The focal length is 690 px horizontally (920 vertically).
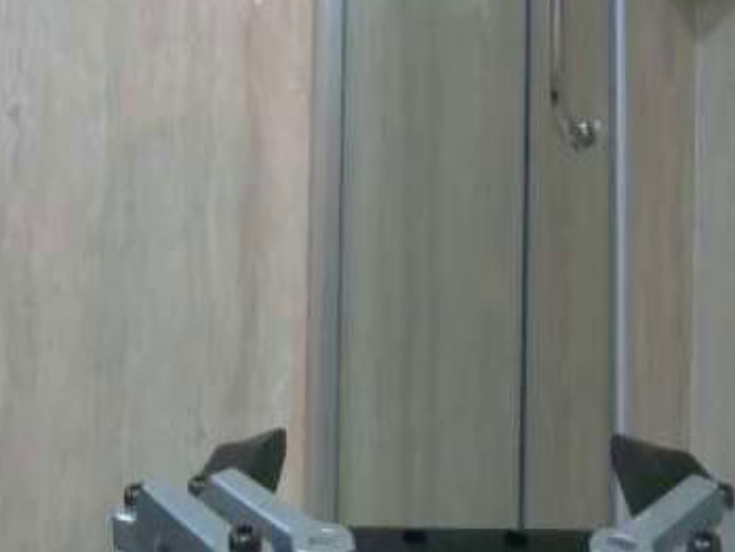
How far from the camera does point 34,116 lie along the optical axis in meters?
0.77

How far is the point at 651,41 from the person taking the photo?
1271 millimetres

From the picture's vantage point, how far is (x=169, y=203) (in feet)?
2.75

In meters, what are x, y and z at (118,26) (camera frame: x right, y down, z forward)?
(-0.286, -0.218, 0.804)

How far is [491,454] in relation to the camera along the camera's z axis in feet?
2.18

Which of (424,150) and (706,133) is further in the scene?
(706,133)

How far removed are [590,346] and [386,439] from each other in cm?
31.2

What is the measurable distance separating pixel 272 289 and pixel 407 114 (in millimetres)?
253

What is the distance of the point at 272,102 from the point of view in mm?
897

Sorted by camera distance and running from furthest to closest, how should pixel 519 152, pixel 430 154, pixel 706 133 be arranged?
pixel 706 133 > pixel 430 154 > pixel 519 152

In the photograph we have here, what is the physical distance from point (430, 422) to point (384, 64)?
34.3 centimetres

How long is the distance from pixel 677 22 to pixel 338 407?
3.019ft

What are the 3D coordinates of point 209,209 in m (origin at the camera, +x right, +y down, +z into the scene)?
(-0.193, -0.063, 0.862)

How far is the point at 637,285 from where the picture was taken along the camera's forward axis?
1.25m

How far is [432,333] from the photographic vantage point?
75.0 centimetres

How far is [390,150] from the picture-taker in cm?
83.2

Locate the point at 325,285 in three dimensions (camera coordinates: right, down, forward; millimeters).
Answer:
(-53, 8, 906)

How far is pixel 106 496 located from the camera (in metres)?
0.82

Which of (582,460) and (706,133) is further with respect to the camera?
(706,133)

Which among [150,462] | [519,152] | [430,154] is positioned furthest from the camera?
[150,462]

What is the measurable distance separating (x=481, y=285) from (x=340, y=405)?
29.6 centimetres

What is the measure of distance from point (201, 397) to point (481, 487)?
0.37m

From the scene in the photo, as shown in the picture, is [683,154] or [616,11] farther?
[683,154]
